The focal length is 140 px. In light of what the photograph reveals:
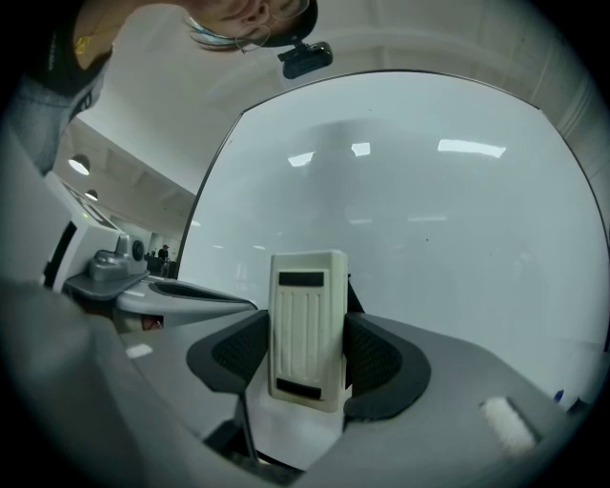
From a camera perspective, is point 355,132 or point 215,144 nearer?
point 355,132

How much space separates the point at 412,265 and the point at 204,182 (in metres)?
0.508

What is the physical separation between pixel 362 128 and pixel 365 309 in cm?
29.4

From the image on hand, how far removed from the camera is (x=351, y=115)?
0.760 feet

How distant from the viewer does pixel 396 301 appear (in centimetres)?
13.6

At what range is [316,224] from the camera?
19.5cm

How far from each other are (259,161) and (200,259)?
24.9cm

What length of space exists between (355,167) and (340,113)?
0.550ft

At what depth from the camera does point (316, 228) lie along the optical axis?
19.4 centimetres

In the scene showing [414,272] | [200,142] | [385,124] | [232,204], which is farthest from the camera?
[200,142]

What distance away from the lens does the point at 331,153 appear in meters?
0.220

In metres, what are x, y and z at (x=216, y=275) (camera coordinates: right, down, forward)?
(-0.166, 0.062, 0.239)

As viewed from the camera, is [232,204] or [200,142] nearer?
[232,204]

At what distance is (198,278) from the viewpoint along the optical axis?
25.7 centimetres

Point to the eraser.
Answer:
(307, 314)

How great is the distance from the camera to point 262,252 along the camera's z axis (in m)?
0.215

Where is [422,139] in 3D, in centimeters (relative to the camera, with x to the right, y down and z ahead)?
(19.0, -16.9, 16.7)

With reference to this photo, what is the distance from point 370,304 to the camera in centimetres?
14.6
